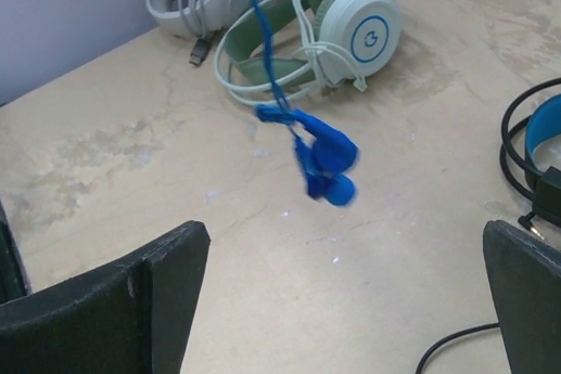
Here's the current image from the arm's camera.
### Does the headset at (352,36) lie closer than 60 centimetres to the tips of the claw? Yes or no?
Yes

